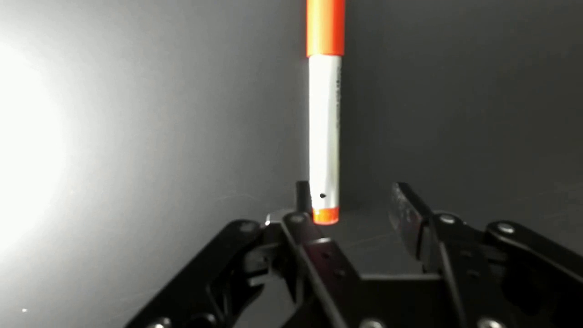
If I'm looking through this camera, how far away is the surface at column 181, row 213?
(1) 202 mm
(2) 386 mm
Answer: 1
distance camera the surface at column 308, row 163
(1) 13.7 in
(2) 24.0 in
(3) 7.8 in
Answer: 3
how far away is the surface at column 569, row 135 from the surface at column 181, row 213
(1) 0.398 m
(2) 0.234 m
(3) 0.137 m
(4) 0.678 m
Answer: 2
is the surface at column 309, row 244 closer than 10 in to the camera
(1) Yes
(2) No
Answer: 1
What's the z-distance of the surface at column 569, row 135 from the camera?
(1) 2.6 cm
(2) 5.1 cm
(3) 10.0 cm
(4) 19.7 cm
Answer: 4
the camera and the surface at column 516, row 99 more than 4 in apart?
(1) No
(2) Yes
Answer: 2
